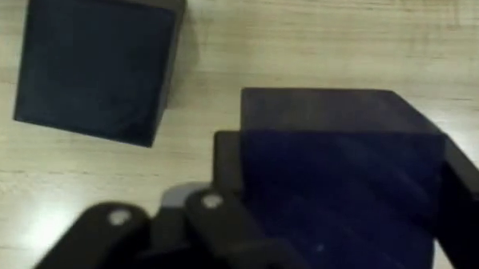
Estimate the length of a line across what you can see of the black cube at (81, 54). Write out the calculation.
Real size ≈ 6.6 cm
Edge pixels: (23, 43), (171, 73)
Apparent size = √((171 - 23)² + (73 - 43)²) = 151 px
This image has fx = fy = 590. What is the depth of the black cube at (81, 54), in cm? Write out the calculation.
Distance = focal length × real size / apparent size = 590 × 6.6 / 151 = 25.8 cm
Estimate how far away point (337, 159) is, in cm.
14.6
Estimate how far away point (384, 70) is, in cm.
33.6
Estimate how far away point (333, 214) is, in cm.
14.8
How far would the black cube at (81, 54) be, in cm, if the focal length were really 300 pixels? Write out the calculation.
Distance = focal length × real size / apparent size = 300 × 6.6 / 151 = 13.1 cm
